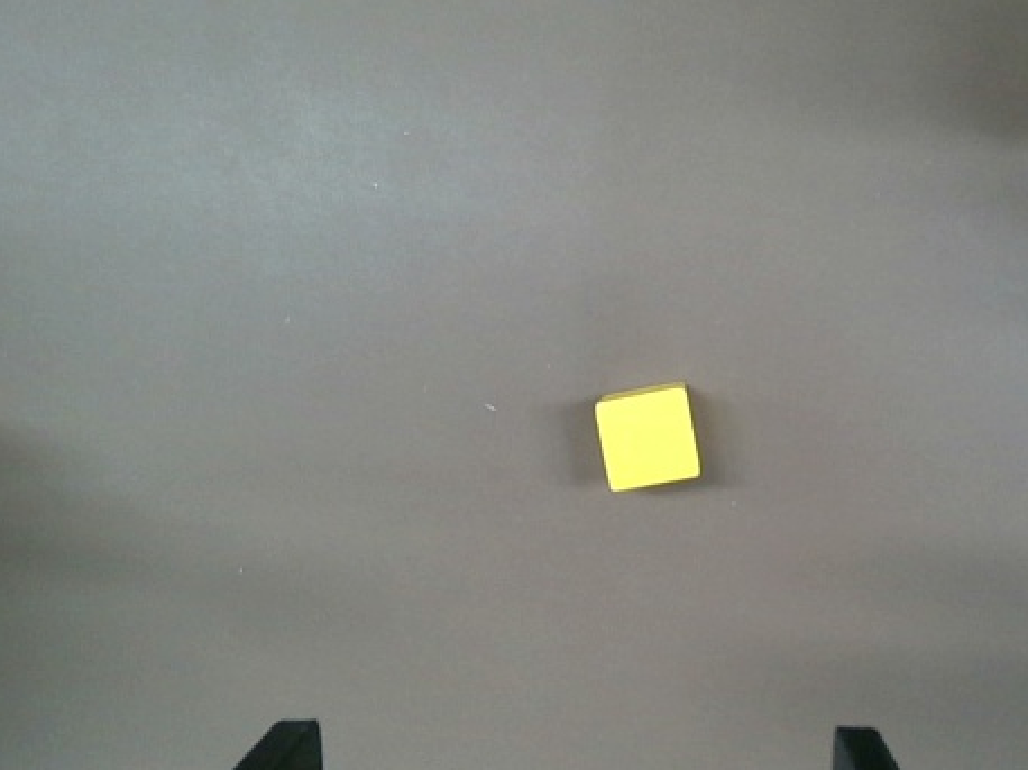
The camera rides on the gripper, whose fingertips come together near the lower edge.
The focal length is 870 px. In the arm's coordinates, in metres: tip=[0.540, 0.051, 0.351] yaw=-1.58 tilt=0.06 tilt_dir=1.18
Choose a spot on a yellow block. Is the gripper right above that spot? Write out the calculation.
Yellow block: at (649, 441)
Going straight down, the gripper lands at: (647, 488)
Error right in the image ~ 0.002 m
Error up in the image ~ 0.025 m
Image right, in the arm's axes = (cos(yaw), sin(yaw)) = (cos(-1.58), sin(-1.58)) = (-0.009, -1.000)
Image up, in the arm's axes = (-sin(yaw), cos(yaw)) = (1.000, -0.009)
Move = error right * image right + error up * image up = 0.002 * (-0.009, -1.000) + 0.025 * (1.000, -0.009) = (0.025, -0.002) m
Target = tip + move = (0.540, 0.051) + (0.025, -0.002) = (0.565, 0.049) m
Length of the move = sqrt(0.025**2 + (-0.002)**2) = 0.025 m
Lined up (within 0.02 m)? 0.025 >= 0.02, so no
